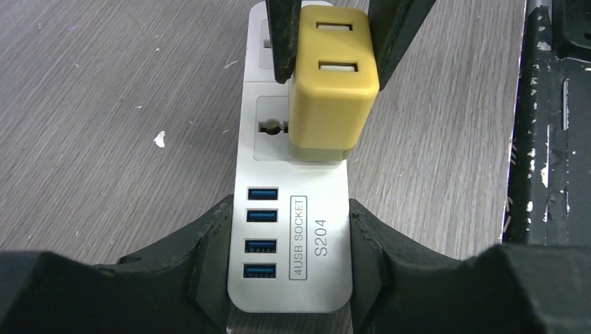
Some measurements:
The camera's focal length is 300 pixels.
Q1. Compared with the yellow USB plug at (335, 81), is the white power strip at (290, 276) down or up in the picture?
A1. Down

Q2. Would moving the gripper left take it away from the yellow USB plug at (335, 81)?
A2. Yes

